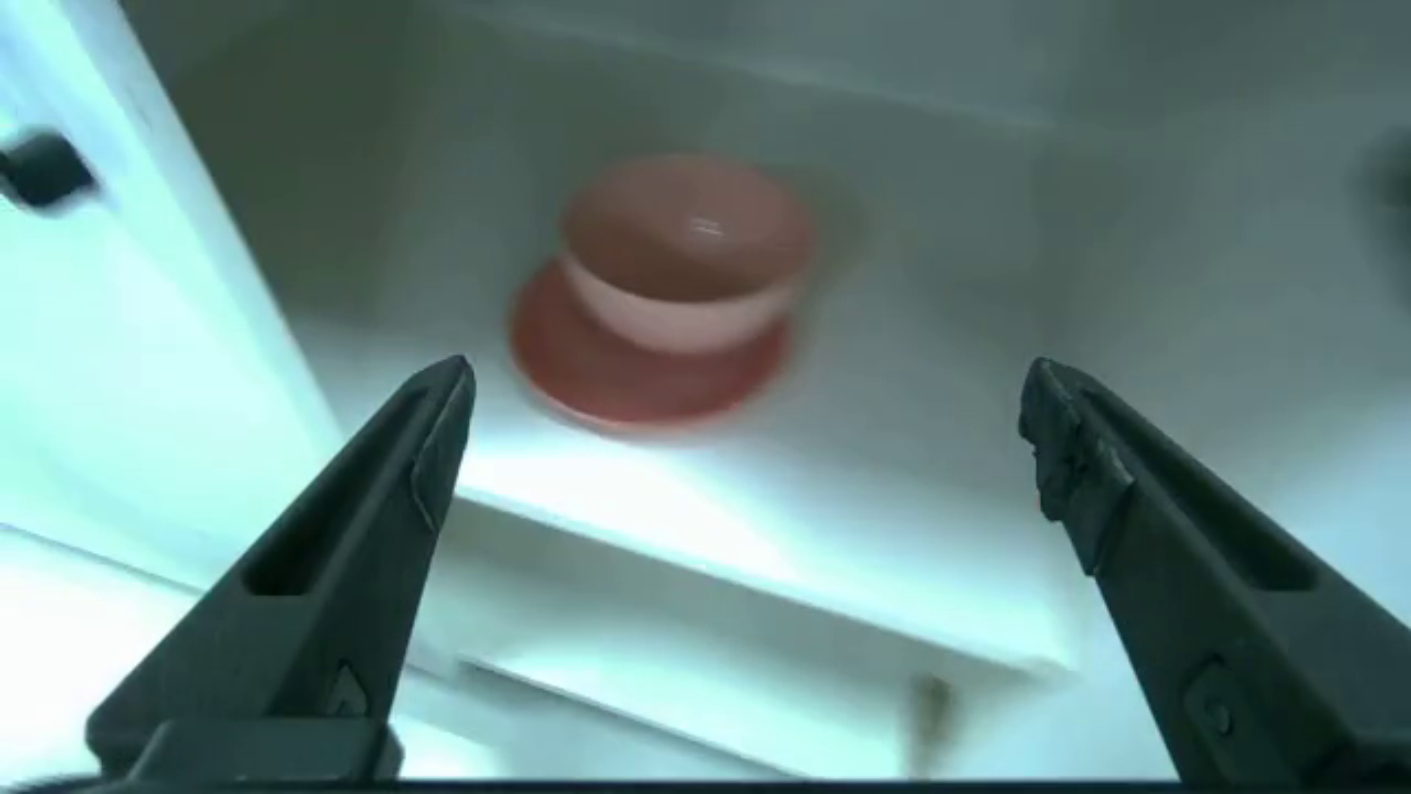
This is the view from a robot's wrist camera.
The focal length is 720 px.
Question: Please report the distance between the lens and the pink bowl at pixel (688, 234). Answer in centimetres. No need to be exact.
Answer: ~43 centimetres.

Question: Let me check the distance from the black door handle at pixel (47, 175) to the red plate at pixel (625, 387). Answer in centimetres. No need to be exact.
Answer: ~24 centimetres.

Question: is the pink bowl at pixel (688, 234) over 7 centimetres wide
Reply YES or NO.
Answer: YES.

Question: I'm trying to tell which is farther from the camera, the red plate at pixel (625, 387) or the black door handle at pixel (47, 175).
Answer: The red plate.

